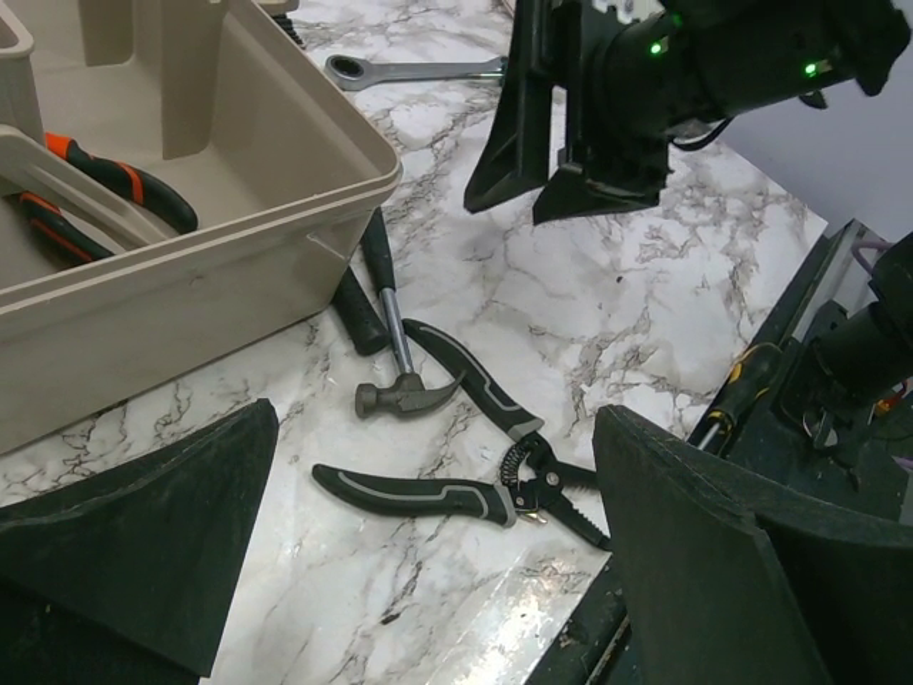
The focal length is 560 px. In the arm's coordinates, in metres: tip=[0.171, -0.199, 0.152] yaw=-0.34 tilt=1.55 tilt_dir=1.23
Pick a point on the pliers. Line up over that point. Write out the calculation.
Pliers: pixel (430, 493)
Spot straight below the gripper: (345, 573)
Error right in the picture ≈ 0.035 m
Error up in the picture ≈ 0.039 m
Picture right, in the arm's axes = (cos(yaw), sin(yaw)) = (cos(-0.34), sin(-0.34)) = (0.943, -0.333)
Picture up, in the arm's axes = (-sin(yaw), cos(yaw)) = (0.333, 0.943)
Move = error right × picture right + error up × picture up = 0.035 × (0.943, -0.333) + 0.039 × (0.333, 0.943) = (0.046, 0.025) m
New position = tip + move = (0.171, -0.199) + (0.046, 0.025) = (0.217, -0.174) m
Distance to move = √(0.046² + 0.025²) = 0.052 m
Lined up to begin with (within 0.02 m)? 0.052 ≥ 0.02, so no
